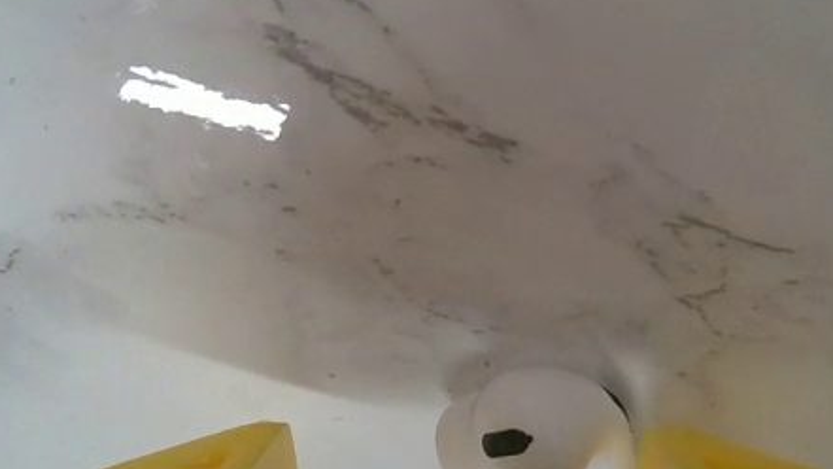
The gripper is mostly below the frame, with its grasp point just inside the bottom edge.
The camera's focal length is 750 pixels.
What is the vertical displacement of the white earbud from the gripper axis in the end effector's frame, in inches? 0.2 up
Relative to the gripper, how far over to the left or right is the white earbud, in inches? 0.3 to the right
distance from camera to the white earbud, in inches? 3.5
